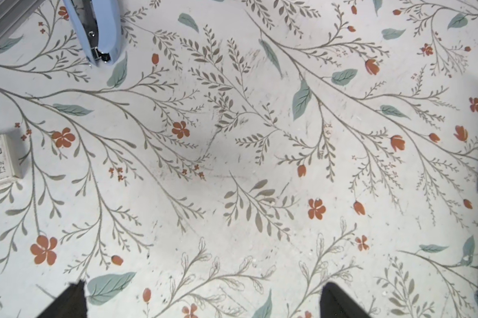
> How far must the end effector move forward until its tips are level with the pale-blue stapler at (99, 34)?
16.0 centimeters
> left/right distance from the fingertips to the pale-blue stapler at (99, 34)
7.7 centimeters to the left
